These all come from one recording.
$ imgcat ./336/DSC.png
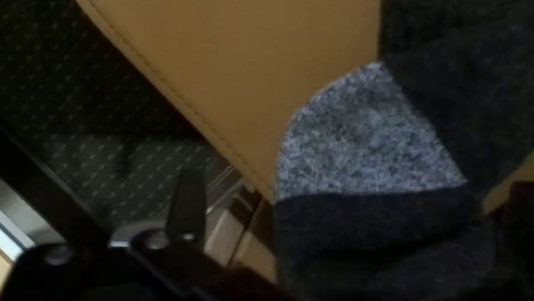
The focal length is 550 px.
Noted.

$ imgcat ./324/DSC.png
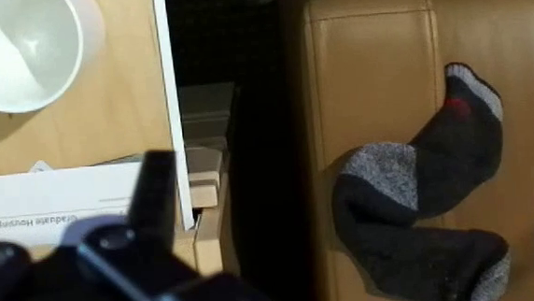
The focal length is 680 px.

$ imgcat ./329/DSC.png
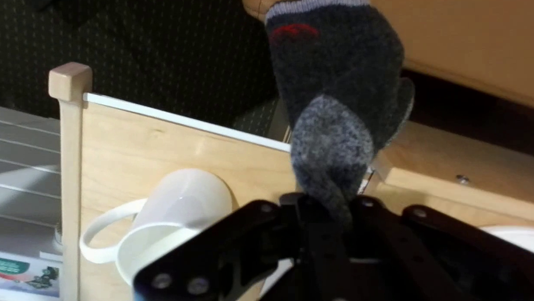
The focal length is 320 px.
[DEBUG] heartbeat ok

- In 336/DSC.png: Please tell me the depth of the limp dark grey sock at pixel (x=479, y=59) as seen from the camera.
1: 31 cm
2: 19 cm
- 2
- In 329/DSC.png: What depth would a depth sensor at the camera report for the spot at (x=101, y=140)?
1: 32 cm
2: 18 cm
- 1
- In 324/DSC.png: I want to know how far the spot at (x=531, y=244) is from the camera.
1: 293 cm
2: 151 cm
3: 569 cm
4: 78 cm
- 4
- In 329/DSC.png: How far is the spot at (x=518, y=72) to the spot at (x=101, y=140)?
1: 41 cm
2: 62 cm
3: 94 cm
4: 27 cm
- 1
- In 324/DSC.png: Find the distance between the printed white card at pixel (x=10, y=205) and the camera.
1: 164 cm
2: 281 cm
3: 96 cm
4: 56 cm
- 4
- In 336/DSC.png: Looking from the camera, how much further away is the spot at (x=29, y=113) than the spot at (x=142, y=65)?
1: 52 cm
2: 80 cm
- 2
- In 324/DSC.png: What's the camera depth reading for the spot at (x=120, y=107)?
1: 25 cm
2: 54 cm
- 2
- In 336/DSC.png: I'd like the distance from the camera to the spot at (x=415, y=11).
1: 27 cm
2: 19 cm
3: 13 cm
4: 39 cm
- 2
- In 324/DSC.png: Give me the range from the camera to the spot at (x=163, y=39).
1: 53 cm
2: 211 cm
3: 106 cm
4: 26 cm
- 1
